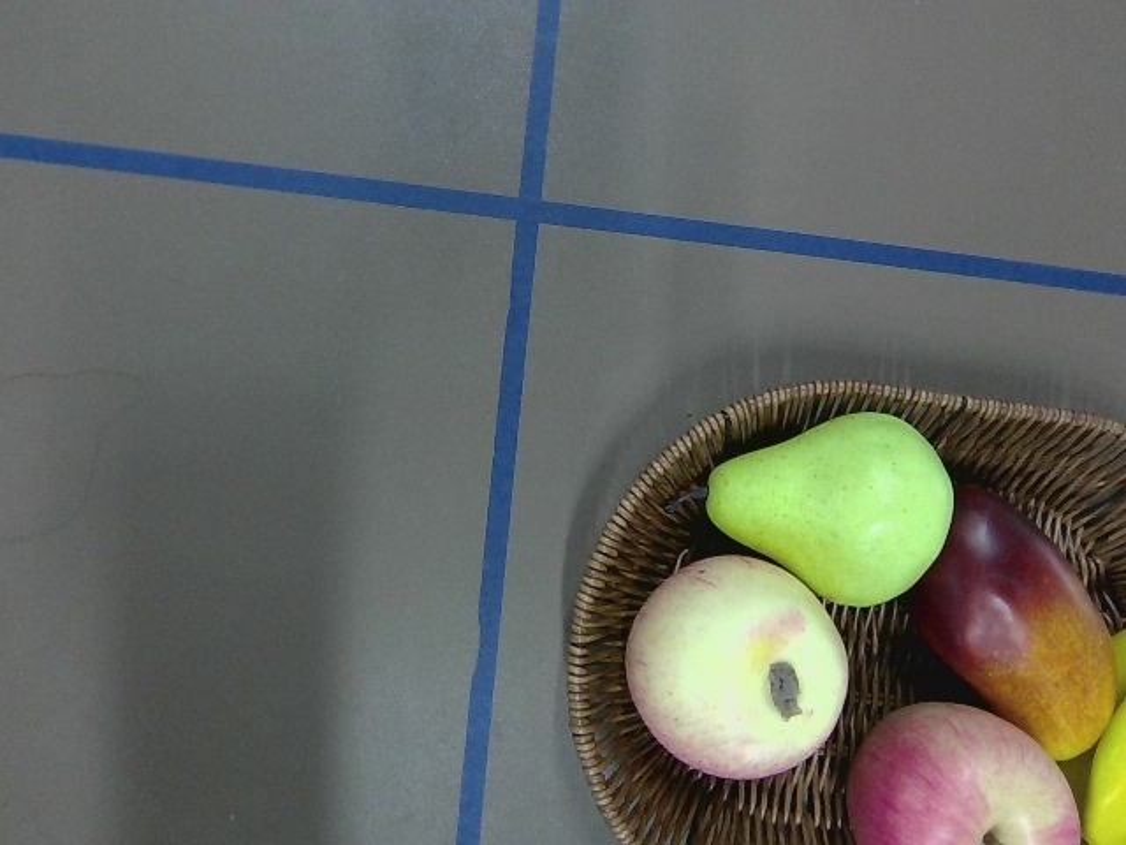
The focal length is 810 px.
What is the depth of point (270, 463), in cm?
34.4
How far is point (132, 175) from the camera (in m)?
0.34
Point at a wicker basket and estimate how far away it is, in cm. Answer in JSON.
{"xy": [1052, 462], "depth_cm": 34.8}
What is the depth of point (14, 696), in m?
0.33
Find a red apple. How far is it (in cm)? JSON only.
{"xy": [943, 773], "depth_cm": 29.5}
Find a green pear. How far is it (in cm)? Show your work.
Location: (847, 502)
Endpoints: (756, 550), (948, 474)
Size in pixels = √((948 − 756)² + (550 − 474)²) = 206 px
True size ≈ 7.7 cm
Distance from the camera = focal length × true size ÷ size in pixels = 810 × 7.7 ÷ 206 = 30.3 cm
